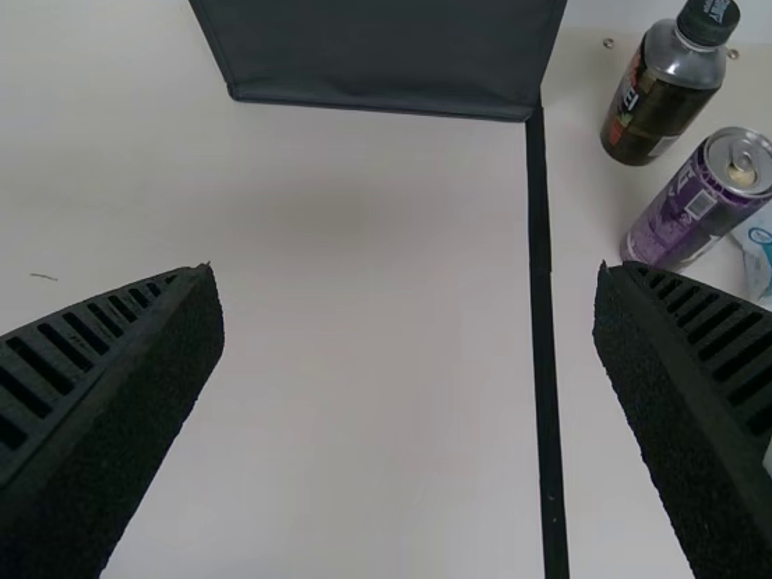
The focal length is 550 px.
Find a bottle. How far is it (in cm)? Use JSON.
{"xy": [677, 66], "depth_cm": 42.1}
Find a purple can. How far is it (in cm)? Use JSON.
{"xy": [733, 173], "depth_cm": 35.4}
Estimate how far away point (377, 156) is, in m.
0.512
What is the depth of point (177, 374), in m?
0.094
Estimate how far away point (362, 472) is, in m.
0.397
